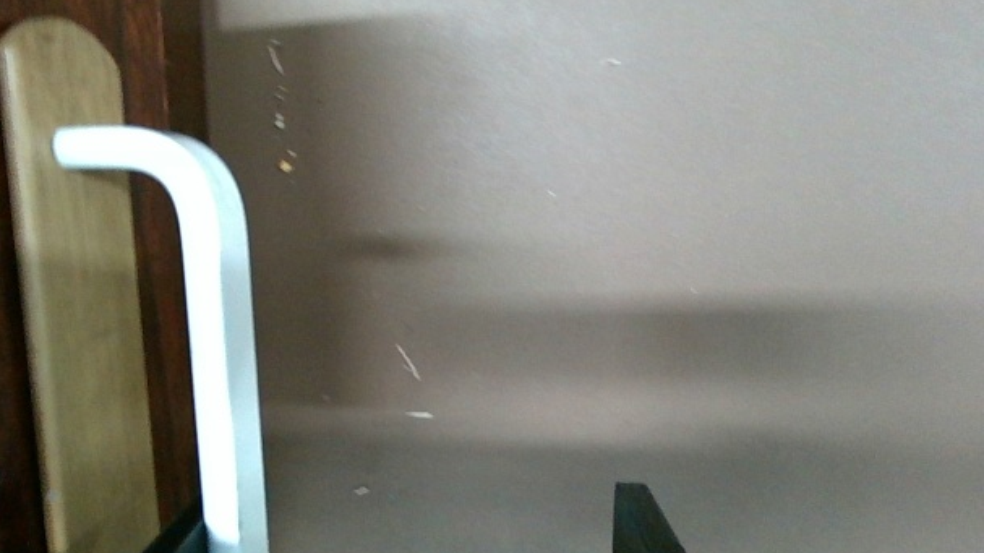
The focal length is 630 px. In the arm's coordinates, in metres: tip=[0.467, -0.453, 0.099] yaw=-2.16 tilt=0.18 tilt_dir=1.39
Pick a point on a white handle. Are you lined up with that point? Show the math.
White handle: at (213, 352)
Spot straight below the gripper: (487, 366)
Gap right in the picture ≈ -0.030 m
Gap up in the picture ≈ 0.052 m
Picture right, in the arm's axes = (cos(yaw), sin(yaw)) = (cos(-2.16), sin(-2.16)) = (-0.556, -0.831)
Picture up, in the arm's axes = (-sin(yaw), cos(yaw)) = (0.831, -0.556)
Move = gap right · picture right + gap up · picture up = -0.030 · (-0.556, -0.831) + 0.052 · (0.831, -0.556) = (0.060, -0.004) m
New position = tip + move = (0.467, -0.453) + (0.060, -0.004) = (0.527, -0.457) m
Distance to move = √(0.060² + (-0.004)²) = 0.060 m
Lined up (within 0.02 m)? 0.060 ≥ 0.02, so no
